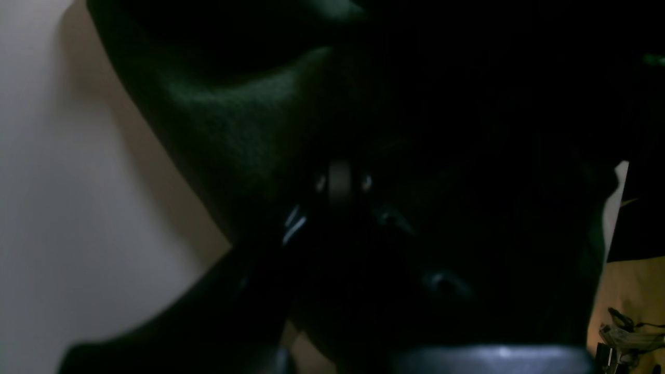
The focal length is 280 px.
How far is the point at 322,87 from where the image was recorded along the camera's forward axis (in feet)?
0.38

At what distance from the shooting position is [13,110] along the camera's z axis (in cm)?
8.4

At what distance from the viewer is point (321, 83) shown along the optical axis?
0.12 meters

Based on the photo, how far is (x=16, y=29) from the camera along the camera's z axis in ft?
0.28
